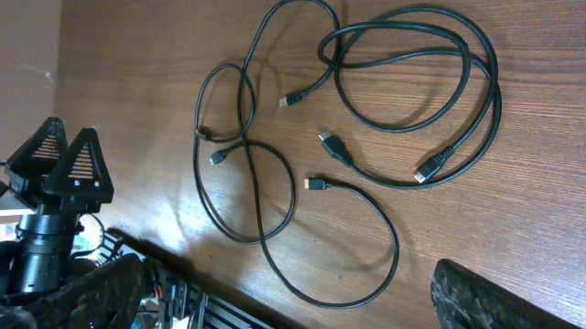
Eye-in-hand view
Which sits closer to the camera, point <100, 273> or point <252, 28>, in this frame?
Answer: Point <100, 273>
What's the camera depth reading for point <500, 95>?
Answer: ~27.0cm
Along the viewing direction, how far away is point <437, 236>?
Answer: ~29.9cm
